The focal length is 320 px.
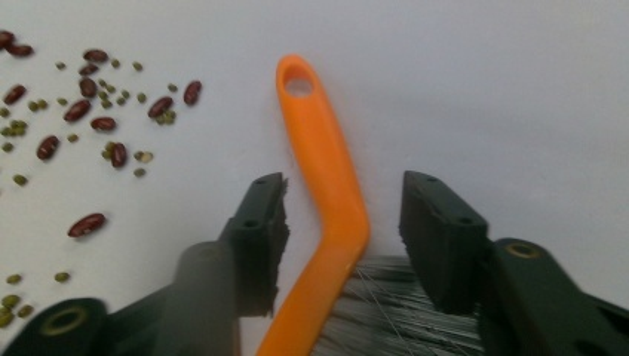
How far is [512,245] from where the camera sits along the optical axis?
67 millimetres

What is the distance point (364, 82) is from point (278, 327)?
134 millimetres

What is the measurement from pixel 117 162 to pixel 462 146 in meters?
0.173

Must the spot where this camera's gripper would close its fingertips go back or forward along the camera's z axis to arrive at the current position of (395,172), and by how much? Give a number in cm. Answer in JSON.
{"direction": "forward", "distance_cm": 4.1}

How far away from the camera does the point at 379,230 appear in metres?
0.140

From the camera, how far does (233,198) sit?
153 mm

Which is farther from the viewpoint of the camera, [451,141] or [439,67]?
[439,67]

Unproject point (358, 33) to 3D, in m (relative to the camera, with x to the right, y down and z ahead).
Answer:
(0.028, -0.090, 0.202)

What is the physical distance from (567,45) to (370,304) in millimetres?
185

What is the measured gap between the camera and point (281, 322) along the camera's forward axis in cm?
10.8

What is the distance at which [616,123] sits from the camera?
157 millimetres

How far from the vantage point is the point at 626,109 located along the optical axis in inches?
6.30

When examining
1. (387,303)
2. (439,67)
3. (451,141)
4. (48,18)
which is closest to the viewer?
(387,303)

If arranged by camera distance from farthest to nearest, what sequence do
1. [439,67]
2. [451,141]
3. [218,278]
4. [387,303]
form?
[439,67]
[451,141]
[387,303]
[218,278]

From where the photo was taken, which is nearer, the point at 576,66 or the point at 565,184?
the point at 565,184

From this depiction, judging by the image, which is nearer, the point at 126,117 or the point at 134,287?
the point at 134,287

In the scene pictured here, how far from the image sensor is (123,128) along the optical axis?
0.179 meters

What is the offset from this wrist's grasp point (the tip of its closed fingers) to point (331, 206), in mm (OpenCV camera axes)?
(-1, 6, 28)

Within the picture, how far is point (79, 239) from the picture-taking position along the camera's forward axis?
148mm

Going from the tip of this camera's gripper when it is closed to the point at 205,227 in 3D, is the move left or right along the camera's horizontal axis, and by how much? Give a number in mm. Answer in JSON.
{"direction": "left", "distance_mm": 58}

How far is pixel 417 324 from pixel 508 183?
0.080 metres

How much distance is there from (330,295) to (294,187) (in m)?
0.057

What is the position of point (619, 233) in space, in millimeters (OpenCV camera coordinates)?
(125, 23, 132)

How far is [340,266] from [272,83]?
11.7cm

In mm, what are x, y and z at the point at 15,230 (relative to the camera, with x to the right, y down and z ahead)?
(-143, 26, 153)

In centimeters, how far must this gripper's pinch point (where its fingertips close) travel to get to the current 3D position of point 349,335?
5.2

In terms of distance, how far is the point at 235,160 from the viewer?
0.163 metres
